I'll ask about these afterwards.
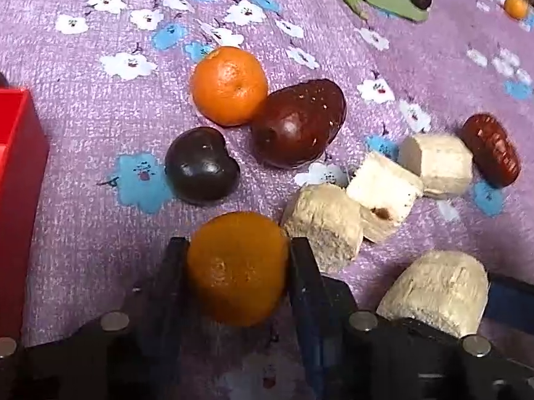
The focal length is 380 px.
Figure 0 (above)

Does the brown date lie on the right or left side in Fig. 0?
right
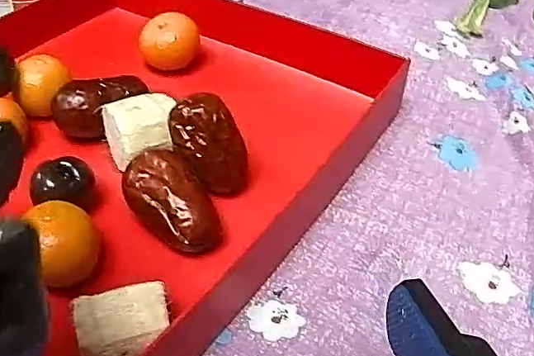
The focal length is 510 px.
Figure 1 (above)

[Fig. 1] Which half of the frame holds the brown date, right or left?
left
